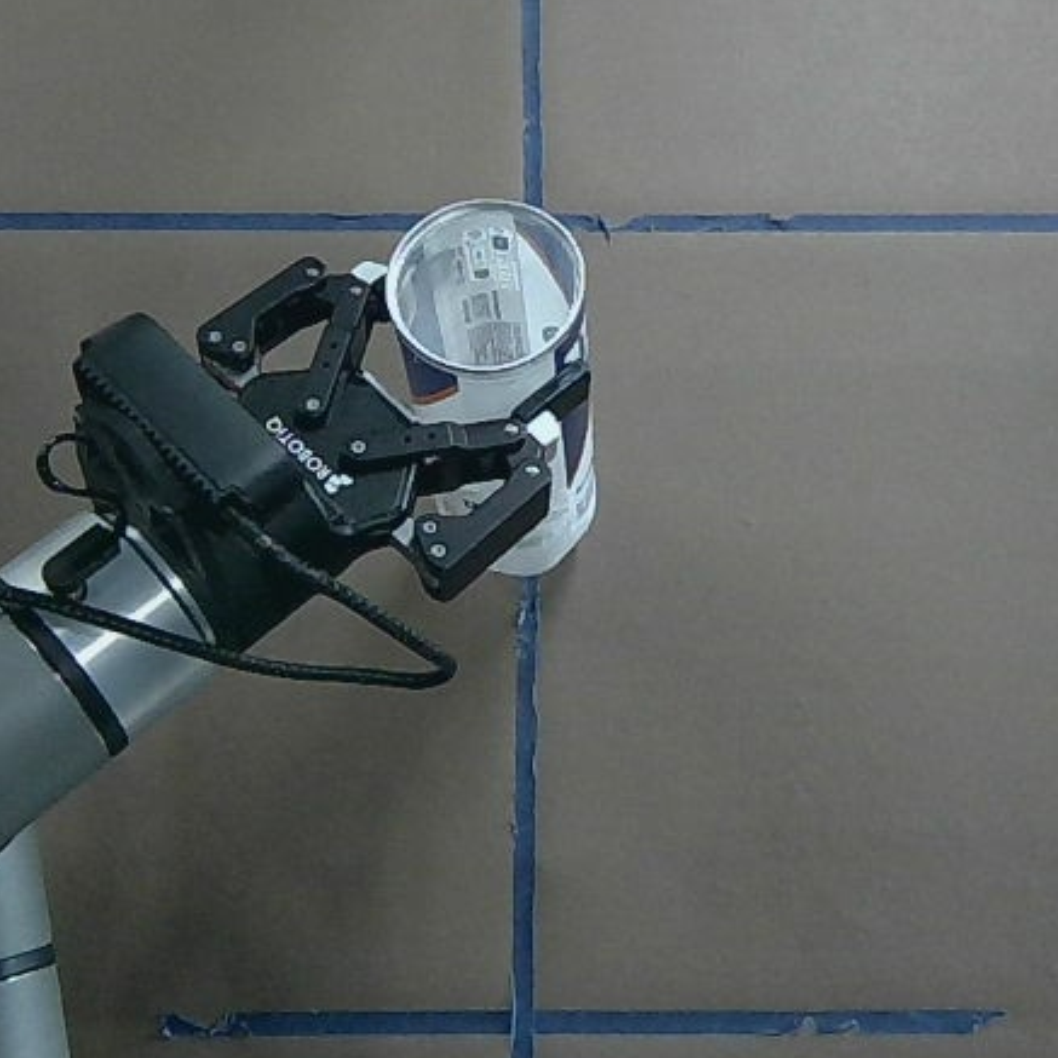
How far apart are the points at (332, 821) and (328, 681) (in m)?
0.065
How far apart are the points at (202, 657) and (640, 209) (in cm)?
40.6
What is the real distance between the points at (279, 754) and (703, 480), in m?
0.246
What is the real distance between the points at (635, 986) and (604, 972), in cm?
1.6
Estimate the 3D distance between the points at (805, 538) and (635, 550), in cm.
8.4
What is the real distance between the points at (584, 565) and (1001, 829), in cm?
23.1
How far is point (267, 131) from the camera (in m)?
0.920
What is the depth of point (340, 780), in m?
0.793
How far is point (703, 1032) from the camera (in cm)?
75.6
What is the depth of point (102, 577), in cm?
56.3
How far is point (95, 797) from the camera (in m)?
0.790
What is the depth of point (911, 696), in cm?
81.2
